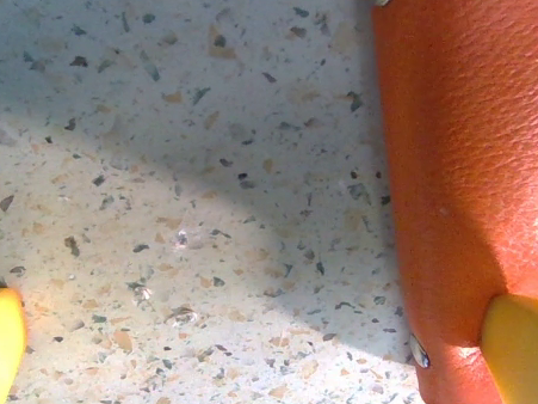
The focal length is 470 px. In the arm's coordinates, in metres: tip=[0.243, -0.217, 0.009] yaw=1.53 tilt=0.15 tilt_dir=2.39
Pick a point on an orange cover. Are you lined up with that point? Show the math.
Orange cover: at (502, 25)
Spot straight below the gripper: (251, 303)
Gap right in the image ≈ 0.034 m
Gap up in the image ≈ 0.057 m
Image right, in the arm's axes = (cos(yaw), sin(yaw)) = (cos(1.53), sin(1.53)) = (0.041, 0.999)
Image up, in the arm's axes = (-sin(yaw), cos(yaw)) = (-0.999, 0.041)
Move = gap right * image right + gap up * image up = 0.034 * (0.041, 0.999) + 0.057 * (-0.999, 0.041) = (-0.056, 0.036) m
Target = tip + move = (0.243, -0.217) + (-0.056, 0.036) = (0.187, -0.181) m
Distance to move = sqrt((-0.056)^2 + 0.036^2) = 0.067 m
Lined up (within 0.02 m)? 0.067 >= 0.02, so no
